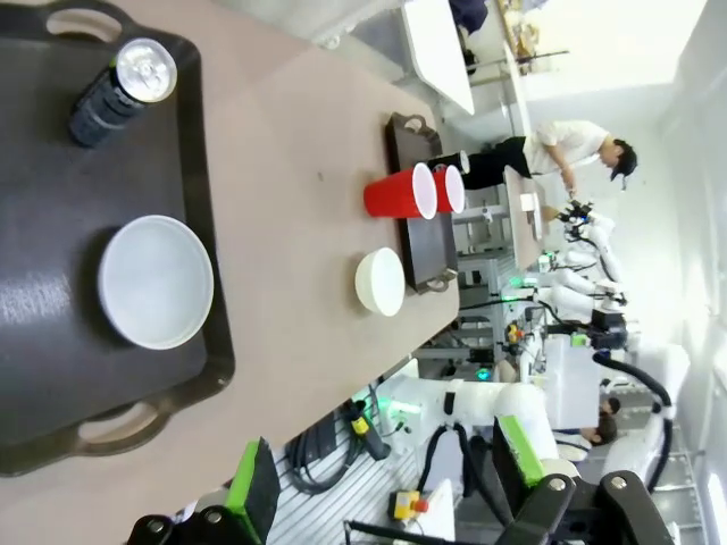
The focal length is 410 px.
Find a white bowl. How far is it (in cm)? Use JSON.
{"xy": [155, 273], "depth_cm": 36.2}
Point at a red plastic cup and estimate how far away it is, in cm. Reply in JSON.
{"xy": [404, 193], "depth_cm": 69.9}
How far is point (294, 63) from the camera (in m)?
0.579
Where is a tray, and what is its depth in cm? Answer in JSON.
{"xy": [72, 374], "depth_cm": 29.1}
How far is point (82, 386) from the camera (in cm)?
29.8
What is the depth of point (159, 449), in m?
0.382
